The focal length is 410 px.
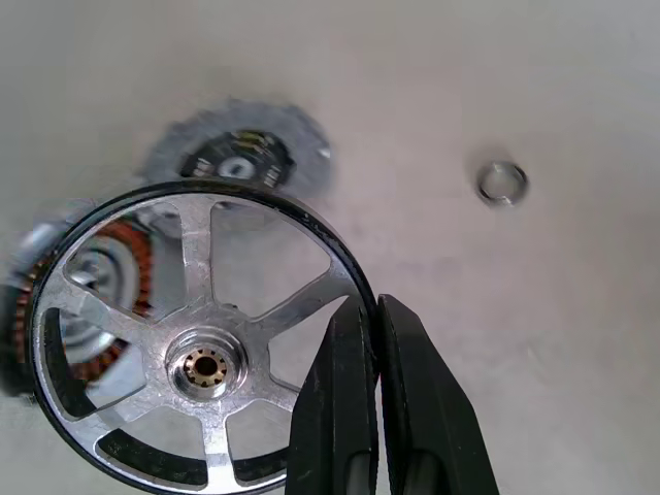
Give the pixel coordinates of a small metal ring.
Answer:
(503, 183)

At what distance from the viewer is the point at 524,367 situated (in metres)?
0.156

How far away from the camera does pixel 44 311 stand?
0.090 metres

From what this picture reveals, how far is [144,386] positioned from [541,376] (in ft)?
0.454

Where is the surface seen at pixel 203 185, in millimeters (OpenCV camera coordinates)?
(-26, -13, 87)

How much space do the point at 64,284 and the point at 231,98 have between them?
0.181 m

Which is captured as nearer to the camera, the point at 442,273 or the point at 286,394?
the point at 286,394

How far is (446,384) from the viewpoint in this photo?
71 mm

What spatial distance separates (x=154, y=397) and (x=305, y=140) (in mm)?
149

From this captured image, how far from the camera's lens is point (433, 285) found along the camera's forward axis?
6.85 inches

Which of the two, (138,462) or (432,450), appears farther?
(138,462)

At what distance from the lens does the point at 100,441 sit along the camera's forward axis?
95 millimetres

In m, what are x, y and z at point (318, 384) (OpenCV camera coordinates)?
(-0.001, 0.025, 0.073)

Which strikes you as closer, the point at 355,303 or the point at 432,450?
the point at 432,450

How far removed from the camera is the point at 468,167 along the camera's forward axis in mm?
189

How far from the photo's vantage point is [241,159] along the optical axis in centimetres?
20.2

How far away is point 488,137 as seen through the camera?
192 mm

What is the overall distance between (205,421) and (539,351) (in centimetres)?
12.7
